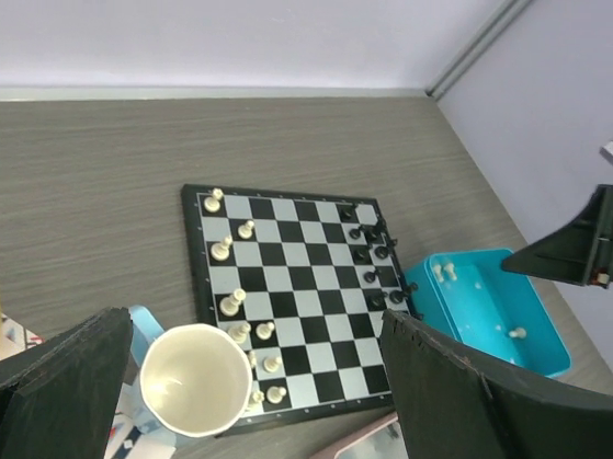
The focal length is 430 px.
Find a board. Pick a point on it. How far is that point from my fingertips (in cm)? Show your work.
Where the fingertips would meet: at (255, 317), depth ≈ 14.9 cm
Board: at (299, 271), depth ≈ 51.0 cm
Ahead = object depth − fingertip depth = 51.0 − 14.9 = 36.1 cm
Right of the fingertips ≈ 4.4 cm
Down from the fingertips ≈ -1.1 cm
Distance = √(ahead² + right² + down²) = √(36.1² + 4.4² + (-1.1)²) = 36.4 cm
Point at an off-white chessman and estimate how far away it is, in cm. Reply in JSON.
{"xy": [212, 203], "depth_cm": 49.7}
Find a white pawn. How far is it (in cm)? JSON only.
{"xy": [231, 303], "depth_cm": 44.3}
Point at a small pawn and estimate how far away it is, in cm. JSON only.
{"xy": [275, 393], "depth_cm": 42.3}
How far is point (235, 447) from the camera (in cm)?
40.7
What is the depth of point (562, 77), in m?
0.70
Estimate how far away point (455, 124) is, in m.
0.87
